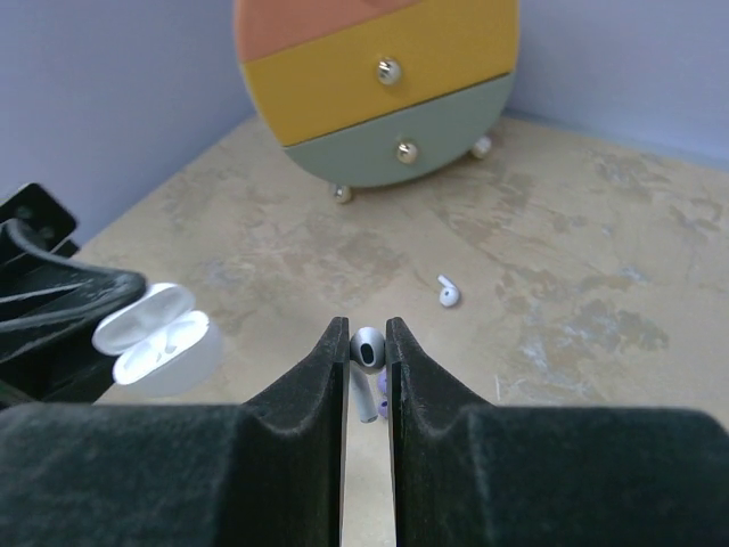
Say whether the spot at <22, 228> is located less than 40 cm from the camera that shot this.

yes

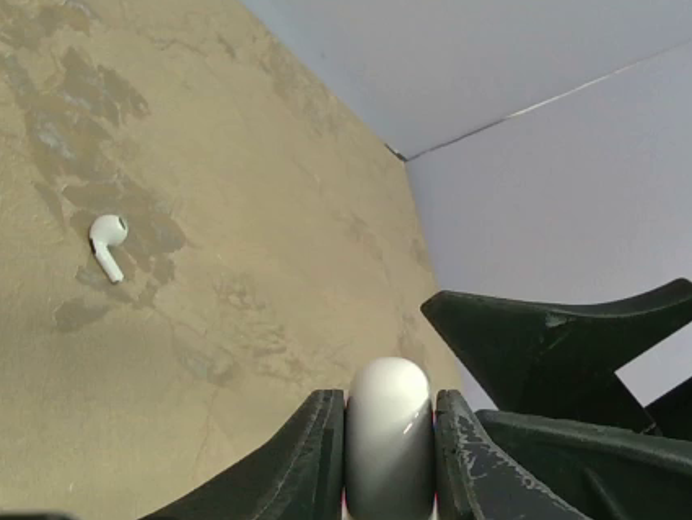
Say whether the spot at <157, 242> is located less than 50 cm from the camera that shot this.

yes

